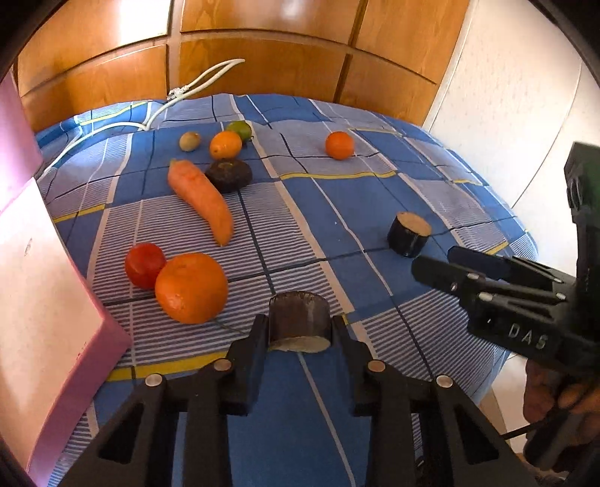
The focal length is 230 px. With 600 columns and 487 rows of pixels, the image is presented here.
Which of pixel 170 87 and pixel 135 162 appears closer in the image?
pixel 135 162

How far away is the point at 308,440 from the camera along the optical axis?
91 mm

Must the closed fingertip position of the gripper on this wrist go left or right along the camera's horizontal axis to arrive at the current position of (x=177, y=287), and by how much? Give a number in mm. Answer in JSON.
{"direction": "left", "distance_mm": 57}

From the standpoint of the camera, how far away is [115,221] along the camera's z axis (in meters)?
0.151

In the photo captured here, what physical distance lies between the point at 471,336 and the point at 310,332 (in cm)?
14.7

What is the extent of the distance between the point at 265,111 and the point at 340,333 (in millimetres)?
381

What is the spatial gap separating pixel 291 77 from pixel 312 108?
10.5 cm

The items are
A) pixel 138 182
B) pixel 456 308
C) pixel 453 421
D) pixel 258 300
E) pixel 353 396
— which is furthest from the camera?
pixel 138 182

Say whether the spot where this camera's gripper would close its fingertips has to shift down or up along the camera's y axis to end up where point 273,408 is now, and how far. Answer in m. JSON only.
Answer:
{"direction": "down", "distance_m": 0.041}

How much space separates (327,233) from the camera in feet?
0.603

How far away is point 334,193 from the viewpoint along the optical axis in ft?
0.732

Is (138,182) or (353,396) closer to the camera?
(353,396)

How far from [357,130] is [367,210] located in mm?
250

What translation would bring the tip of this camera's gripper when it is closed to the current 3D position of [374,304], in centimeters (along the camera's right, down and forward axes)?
(5.2, -0.6, 1.8)

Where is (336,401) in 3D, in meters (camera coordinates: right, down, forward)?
(0.021, 0.076, 0.106)

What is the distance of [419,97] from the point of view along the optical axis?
514mm

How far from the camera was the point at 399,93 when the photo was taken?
0.488 m

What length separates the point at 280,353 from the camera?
0.390 ft

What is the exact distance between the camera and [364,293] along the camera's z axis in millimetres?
153

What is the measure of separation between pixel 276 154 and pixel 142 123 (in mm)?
260

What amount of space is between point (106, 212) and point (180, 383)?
0.181 m

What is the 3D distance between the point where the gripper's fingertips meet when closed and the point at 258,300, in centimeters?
2.6

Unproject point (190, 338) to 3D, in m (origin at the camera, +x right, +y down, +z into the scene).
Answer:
(-0.060, 0.043, 0.113)

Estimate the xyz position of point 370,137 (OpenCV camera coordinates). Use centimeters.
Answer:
(13.2, -22.2, 35.6)

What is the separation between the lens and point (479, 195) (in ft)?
1.122

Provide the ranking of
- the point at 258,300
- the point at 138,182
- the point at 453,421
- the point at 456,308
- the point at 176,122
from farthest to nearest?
the point at 176,122
the point at 138,182
the point at 456,308
the point at 258,300
the point at 453,421

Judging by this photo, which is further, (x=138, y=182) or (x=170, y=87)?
(x=170, y=87)
